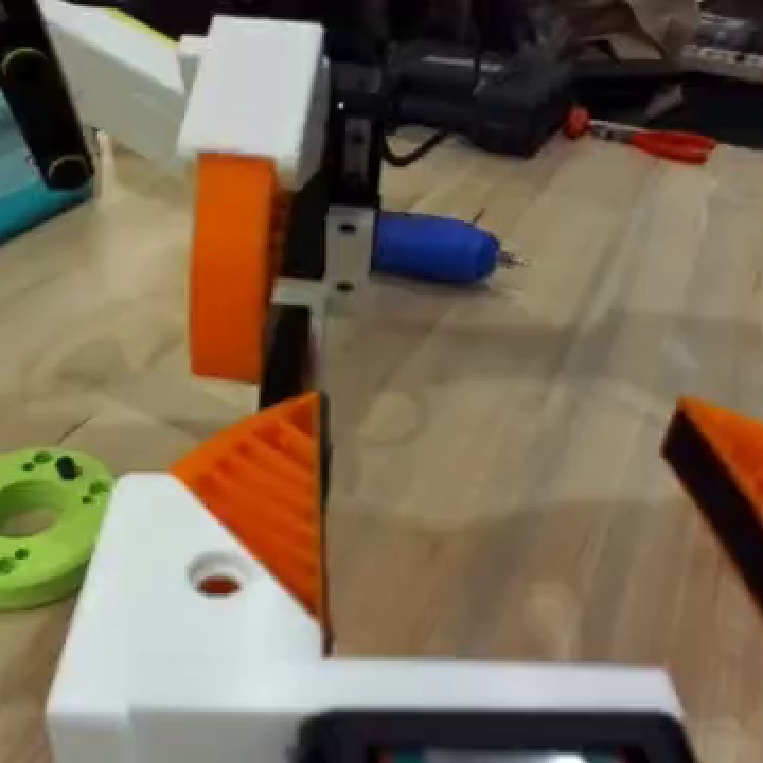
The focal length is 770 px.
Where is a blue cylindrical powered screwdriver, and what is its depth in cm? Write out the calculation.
Position in the image: (431, 246)
Edges: (434, 279), (443, 218)
Size in the image = √((443 − 434)² + (279 − 218)²) = 62 px
Physical size ≈ 4.5 cm
Depth = focal length × physical size / size in the image = 770 × 4.5 / 62 = 55.9 cm
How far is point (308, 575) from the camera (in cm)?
13.3
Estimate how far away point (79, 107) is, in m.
0.342
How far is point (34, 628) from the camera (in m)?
0.333
